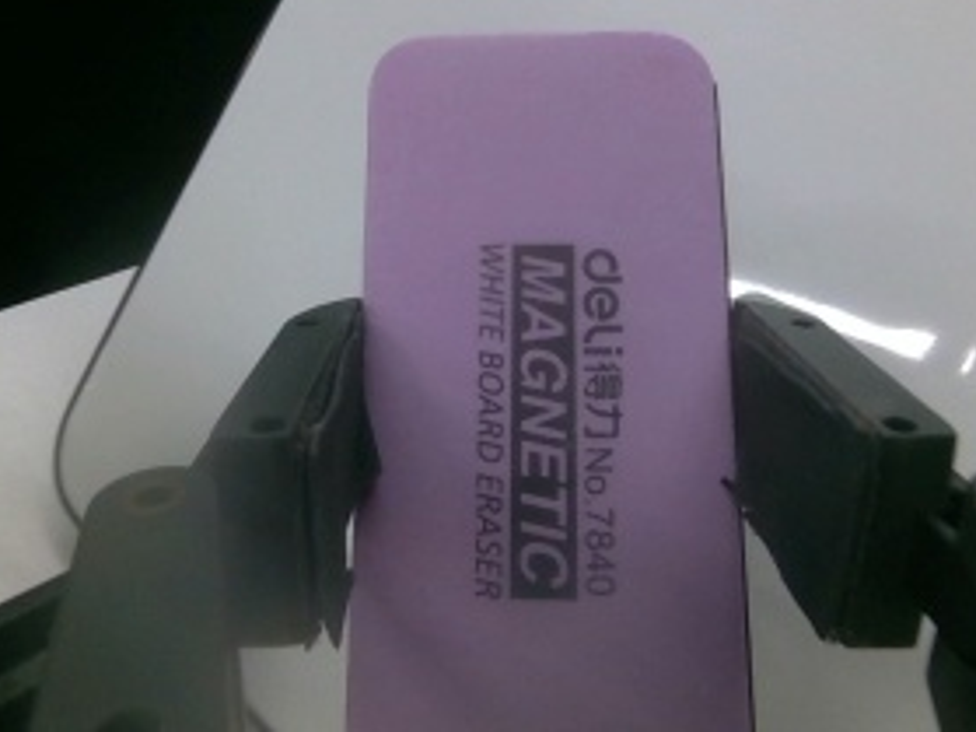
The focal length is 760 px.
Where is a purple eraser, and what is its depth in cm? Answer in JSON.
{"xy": [547, 607], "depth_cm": 8.9}
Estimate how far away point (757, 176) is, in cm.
17.7
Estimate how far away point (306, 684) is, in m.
0.190
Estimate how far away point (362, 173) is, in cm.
23.7
